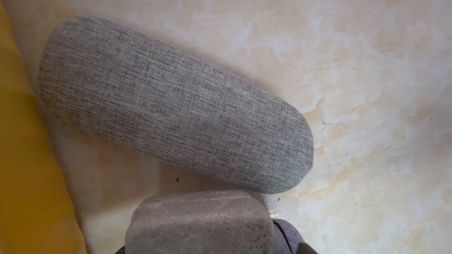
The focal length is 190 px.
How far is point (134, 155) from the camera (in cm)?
12.9
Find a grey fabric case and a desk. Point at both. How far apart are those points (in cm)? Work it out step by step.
Grey fabric case: at (174, 108), depth ≈ 9.4 cm
Desk: at (374, 108), depth ≈ 15.0 cm
Gap in the image plane ≈ 15.2 cm
Depth gap = 15.0 − 9.4 = 5.6 cm
Straight-line distance = √(gap in the image plane² + depth gap²) = √(15.2² + 5.6²) = 16.2 cm
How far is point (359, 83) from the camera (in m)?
0.146
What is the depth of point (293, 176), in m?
0.111
